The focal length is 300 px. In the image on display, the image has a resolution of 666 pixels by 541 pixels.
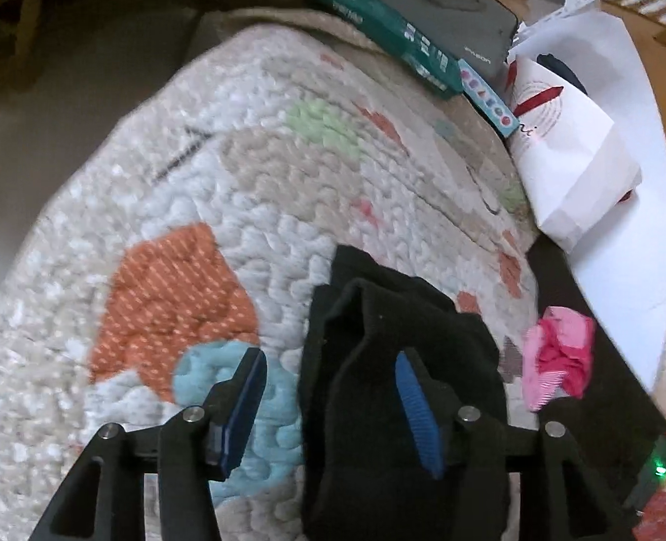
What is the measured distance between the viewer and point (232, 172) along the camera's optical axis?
18.6cm

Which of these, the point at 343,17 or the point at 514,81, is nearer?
the point at 343,17

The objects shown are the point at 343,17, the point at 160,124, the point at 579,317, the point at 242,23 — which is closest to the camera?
the point at 160,124

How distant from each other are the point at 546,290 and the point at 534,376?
0.913 feet

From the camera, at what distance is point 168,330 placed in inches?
5.08

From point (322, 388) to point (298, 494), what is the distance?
6.4 cm

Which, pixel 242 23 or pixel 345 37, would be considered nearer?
pixel 242 23

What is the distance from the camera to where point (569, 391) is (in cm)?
37.7

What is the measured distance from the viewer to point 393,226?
0.289 meters

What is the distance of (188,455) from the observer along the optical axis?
0.060 m

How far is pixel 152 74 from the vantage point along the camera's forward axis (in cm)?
54.7

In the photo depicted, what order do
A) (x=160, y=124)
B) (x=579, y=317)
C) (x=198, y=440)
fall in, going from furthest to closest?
(x=579, y=317)
(x=160, y=124)
(x=198, y=440)

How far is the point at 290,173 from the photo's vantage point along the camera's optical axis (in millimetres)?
216

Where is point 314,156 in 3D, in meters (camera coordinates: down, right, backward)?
(-0.095, -0.015, -0.241)

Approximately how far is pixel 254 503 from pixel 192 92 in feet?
0.975

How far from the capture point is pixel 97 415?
0.303ft

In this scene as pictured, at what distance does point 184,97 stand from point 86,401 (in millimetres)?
235

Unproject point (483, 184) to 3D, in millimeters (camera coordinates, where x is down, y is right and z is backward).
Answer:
(-176, 306, -545)

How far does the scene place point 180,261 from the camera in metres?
0.146

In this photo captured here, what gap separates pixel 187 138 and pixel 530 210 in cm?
75.2

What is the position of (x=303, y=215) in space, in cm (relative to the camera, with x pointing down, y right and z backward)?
(-3.8, -2.1, -20.6)

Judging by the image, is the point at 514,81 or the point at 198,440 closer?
the point at 198,440

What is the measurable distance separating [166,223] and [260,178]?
73 mm
